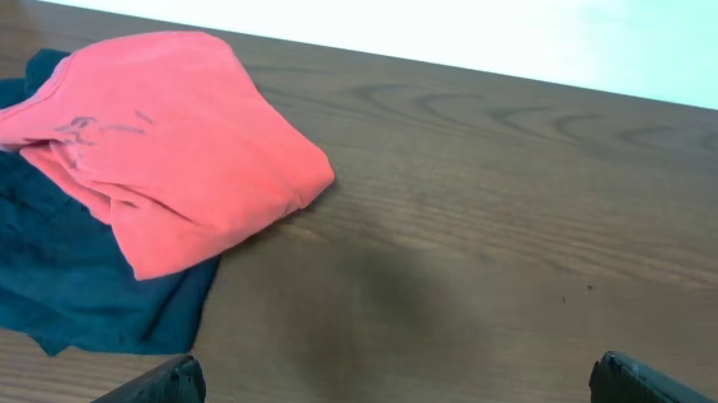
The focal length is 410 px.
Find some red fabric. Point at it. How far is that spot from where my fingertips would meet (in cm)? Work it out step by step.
Where the fingertips would meet: at (395, 375), depth ≈ 9.5 cm
Red fabric: at (149, 127), depth ≈ 34.7 cm
Forward = object depth - fingertip depth = 34.7 - 9.5 = 25.2 cm
Right of the fingertips ≈ -21.1 cm
Down from the fingertips ≈ -12.0 cm
Distance = √(forward² + right² + down²) = √(25.2² + (-21.1)² + (-12.0)²) = 35.0 cm
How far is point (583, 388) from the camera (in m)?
0.388
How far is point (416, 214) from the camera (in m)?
0.476
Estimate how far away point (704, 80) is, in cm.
63.3
